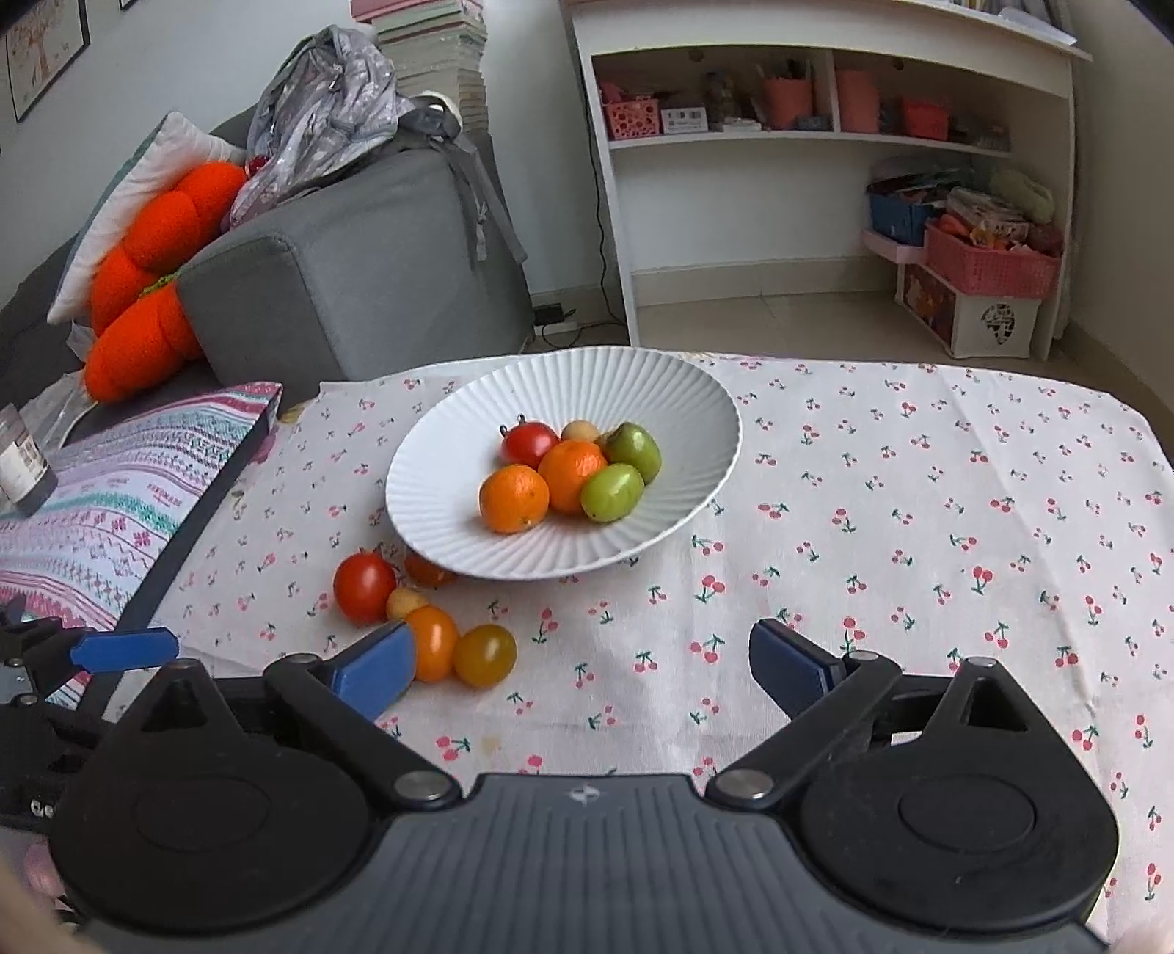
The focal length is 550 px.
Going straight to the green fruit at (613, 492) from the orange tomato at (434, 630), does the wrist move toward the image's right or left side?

right

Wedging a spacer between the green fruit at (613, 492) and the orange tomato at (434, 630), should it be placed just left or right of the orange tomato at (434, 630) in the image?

right

